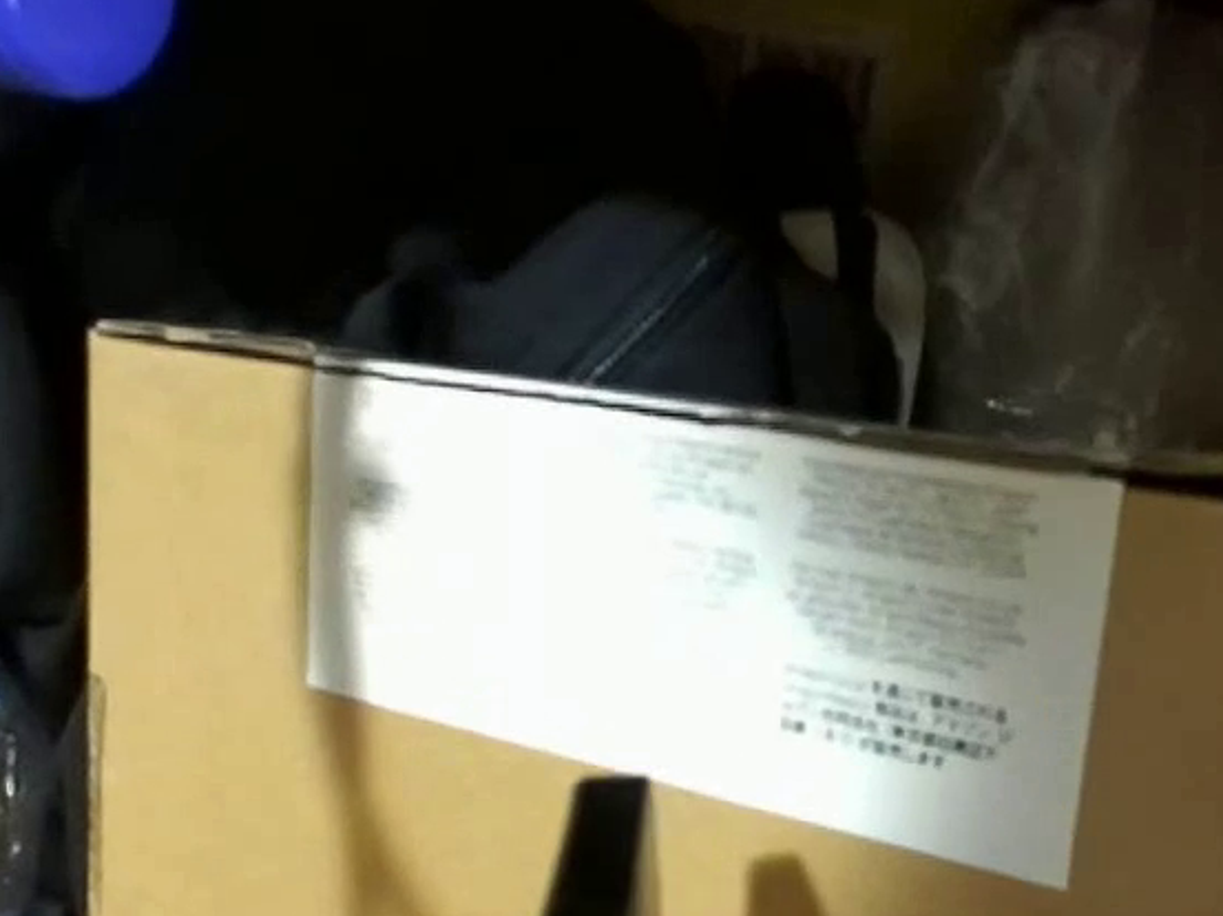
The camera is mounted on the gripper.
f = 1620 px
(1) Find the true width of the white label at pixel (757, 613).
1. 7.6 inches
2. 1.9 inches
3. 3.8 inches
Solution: 2.
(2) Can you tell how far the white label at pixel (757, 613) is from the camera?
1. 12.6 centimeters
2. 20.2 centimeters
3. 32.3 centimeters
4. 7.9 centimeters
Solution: 2.
